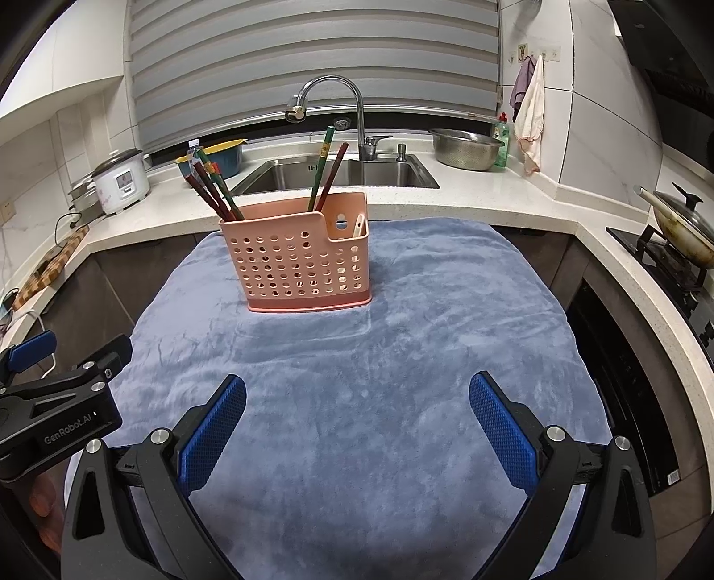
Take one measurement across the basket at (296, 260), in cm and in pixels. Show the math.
Actual size ≈ 15.7 cm
Opposite edges: (291, 198), (306, 311)
Size in pixels = √((306 - 291)² + (311 - 198)²) = 114 px
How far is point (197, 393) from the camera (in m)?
0.28
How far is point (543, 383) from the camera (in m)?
0.26
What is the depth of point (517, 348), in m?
0.30
